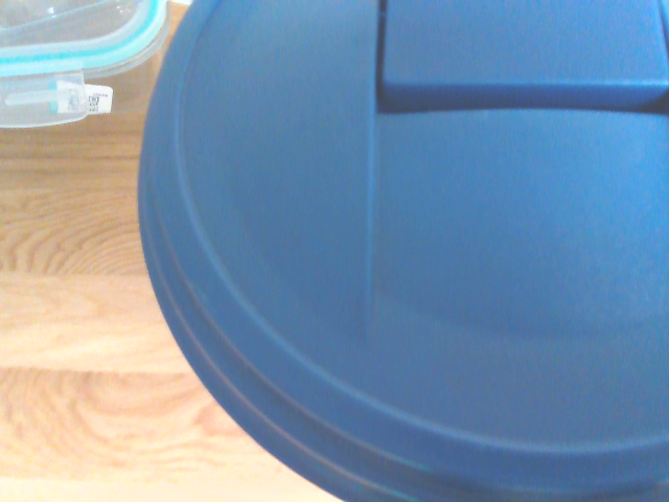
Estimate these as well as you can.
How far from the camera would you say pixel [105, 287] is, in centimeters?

It's 32.5 cm away.

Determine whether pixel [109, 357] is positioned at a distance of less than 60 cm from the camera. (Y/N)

Y

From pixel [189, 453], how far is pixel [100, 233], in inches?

Close to 4.9 in.

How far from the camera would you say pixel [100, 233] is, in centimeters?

The camera is 33.8 cm from pixel [100, 233].

